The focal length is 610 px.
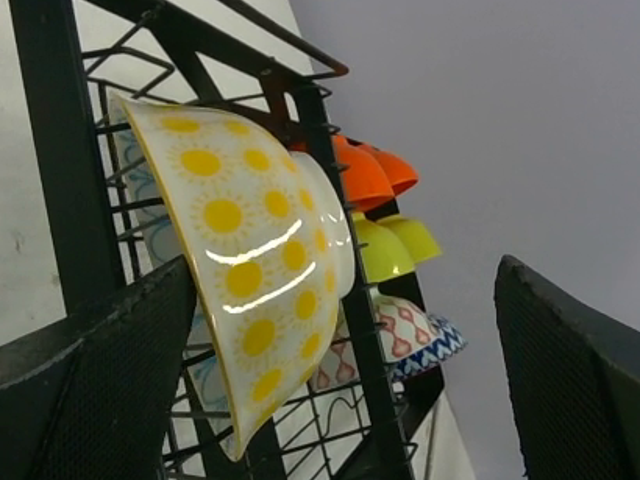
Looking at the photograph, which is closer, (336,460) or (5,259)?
(5,259)

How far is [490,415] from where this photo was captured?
0.97 metres

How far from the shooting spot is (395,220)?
0.60 meters

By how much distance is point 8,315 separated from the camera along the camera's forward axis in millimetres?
284

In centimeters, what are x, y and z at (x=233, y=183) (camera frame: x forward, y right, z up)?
(16.0, -2.2, 1.5)

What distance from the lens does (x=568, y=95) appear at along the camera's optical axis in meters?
0.74

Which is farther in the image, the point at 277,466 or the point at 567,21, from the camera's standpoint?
the point at 567,21

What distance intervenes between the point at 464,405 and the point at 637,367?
0.95 m

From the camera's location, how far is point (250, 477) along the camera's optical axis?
0.32m

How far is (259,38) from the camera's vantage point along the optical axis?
24.92 inches

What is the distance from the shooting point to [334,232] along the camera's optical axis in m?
0.19

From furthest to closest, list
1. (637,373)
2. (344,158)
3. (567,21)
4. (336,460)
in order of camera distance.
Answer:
(567,21) → (336,460) → (344,158) → (637,373)

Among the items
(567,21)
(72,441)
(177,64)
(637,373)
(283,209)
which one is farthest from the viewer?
(567,21)

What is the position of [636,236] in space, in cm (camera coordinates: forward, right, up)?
(79.4, 43.0, 0.5)

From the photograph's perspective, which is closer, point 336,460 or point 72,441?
point 72,441

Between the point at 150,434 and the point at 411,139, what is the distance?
0.74 metres

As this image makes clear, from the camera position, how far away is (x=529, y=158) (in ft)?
2.59

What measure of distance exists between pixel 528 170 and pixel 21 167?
0.65 meters

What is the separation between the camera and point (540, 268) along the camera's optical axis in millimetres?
849

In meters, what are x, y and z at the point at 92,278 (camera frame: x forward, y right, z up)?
(0.166, -0.059, -0.010)

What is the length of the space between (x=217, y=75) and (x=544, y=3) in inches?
17.21

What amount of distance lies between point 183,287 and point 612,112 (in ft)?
2.43
